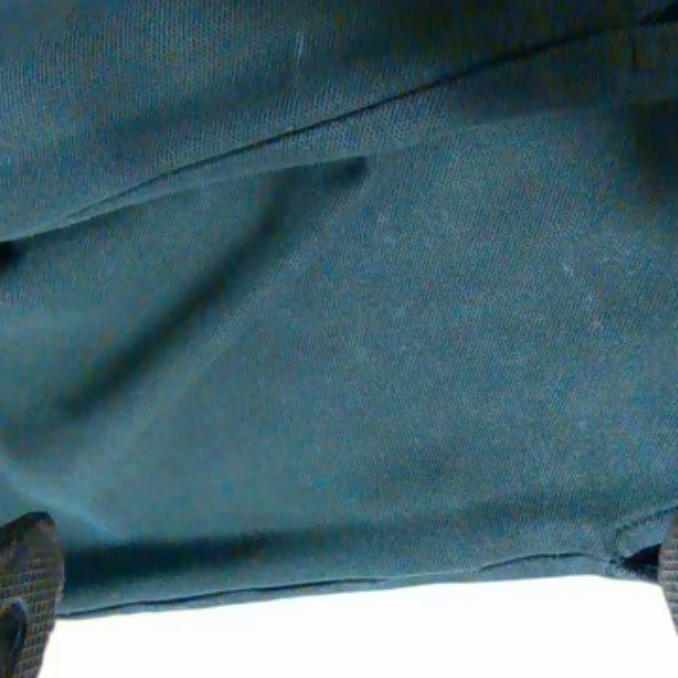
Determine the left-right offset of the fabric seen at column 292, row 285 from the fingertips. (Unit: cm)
Left by 1.6 cm.

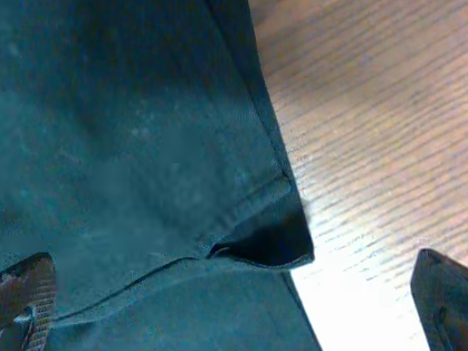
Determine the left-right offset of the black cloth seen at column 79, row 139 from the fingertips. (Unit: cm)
Left by 6.6 cm.

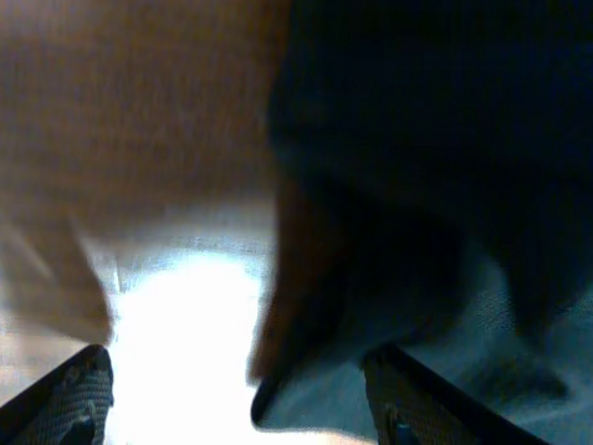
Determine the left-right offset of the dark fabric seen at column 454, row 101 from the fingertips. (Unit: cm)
Right by 4.8 cm.

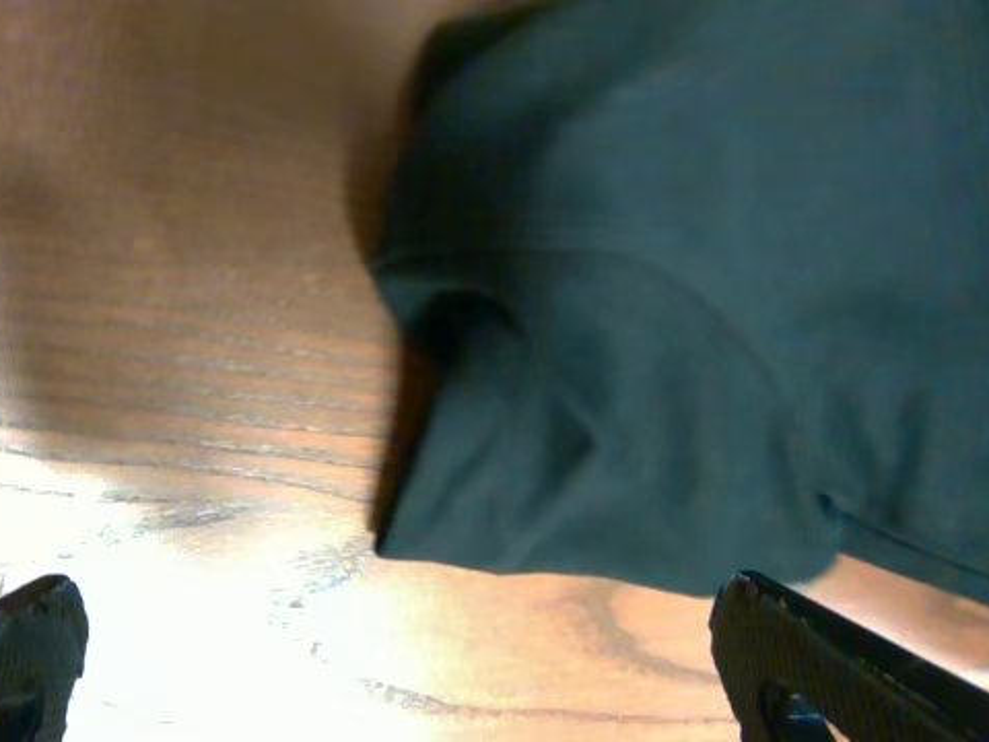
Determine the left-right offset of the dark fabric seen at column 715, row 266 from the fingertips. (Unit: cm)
Right by 10.7 cm.

